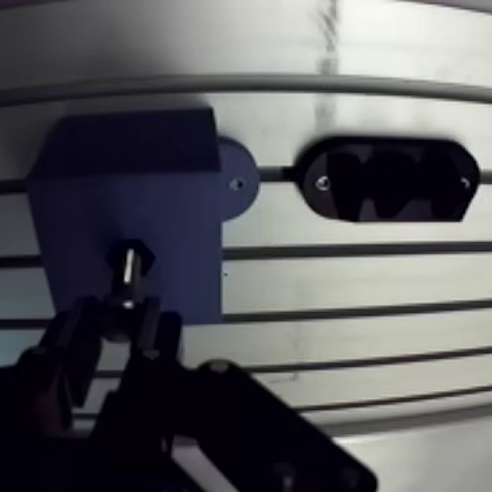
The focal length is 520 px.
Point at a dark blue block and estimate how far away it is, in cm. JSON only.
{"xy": [125, 176], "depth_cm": 18.5}
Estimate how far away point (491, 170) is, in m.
0.269
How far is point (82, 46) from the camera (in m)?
0.218
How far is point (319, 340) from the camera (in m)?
0.339
